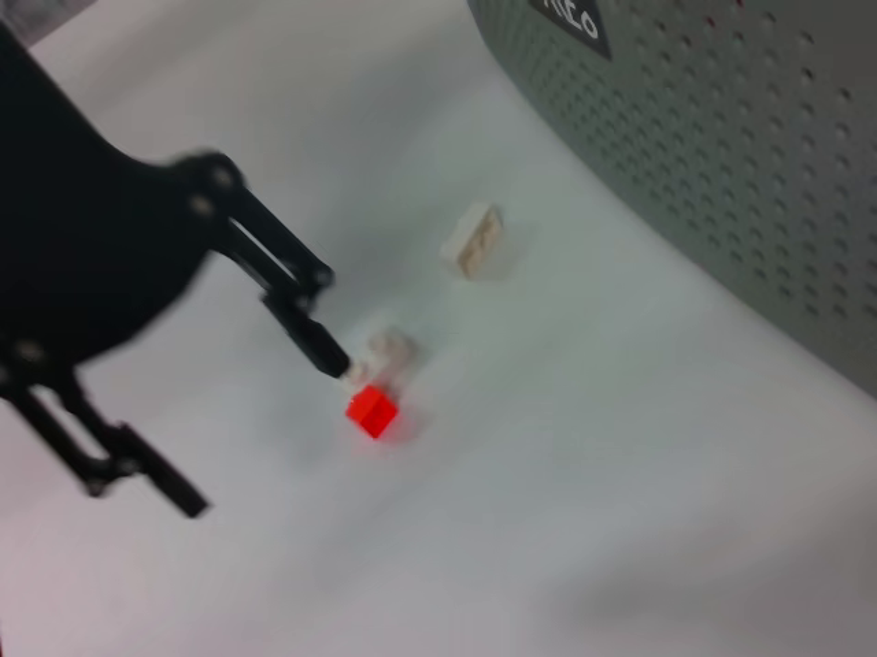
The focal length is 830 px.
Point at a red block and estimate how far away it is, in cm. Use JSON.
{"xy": [372, 408], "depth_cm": 32.3}
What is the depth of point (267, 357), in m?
0.38
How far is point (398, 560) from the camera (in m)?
0.30
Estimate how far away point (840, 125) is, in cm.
18.2
